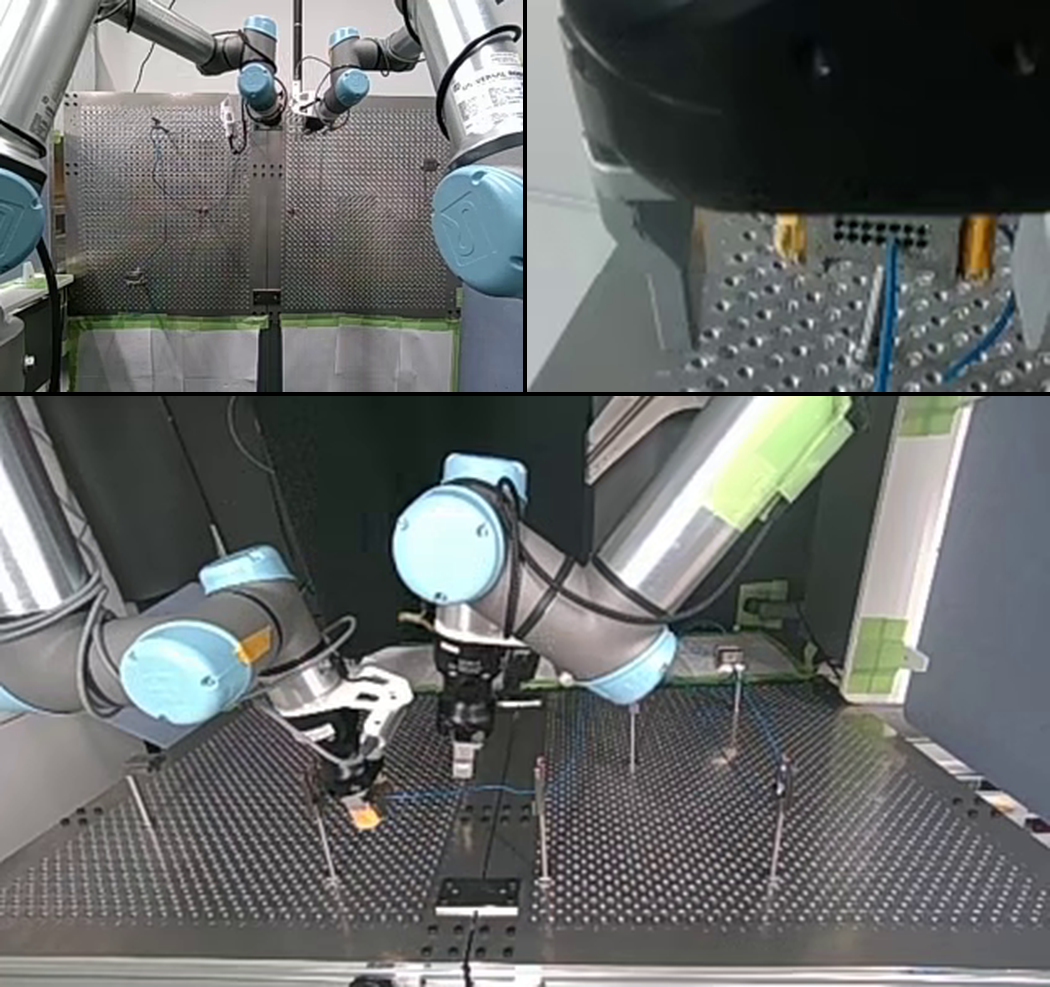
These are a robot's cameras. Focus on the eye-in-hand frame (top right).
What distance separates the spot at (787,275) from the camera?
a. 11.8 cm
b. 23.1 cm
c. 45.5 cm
c.
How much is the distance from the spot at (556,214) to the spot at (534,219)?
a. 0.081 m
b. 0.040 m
b.
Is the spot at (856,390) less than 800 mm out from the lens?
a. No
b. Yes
b.
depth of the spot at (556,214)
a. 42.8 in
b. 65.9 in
b.
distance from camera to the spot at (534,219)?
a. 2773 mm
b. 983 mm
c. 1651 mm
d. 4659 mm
c.
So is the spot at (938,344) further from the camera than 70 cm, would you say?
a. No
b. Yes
a.
